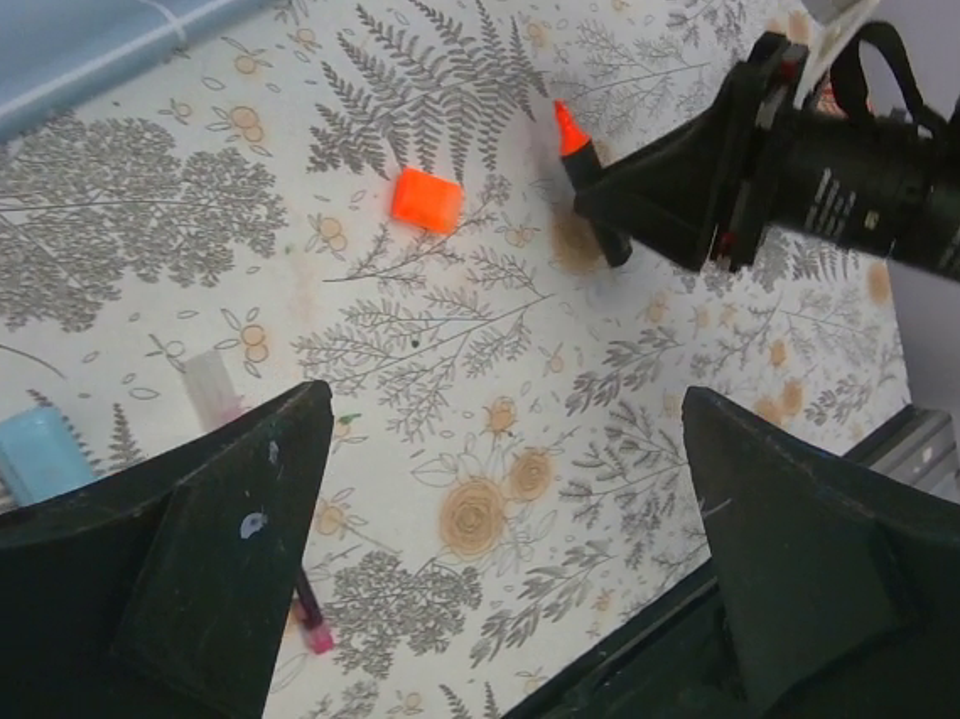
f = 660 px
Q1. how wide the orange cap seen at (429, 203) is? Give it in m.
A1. Approx. 0.034m

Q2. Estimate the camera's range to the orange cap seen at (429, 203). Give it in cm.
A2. Approx. 32.6cm

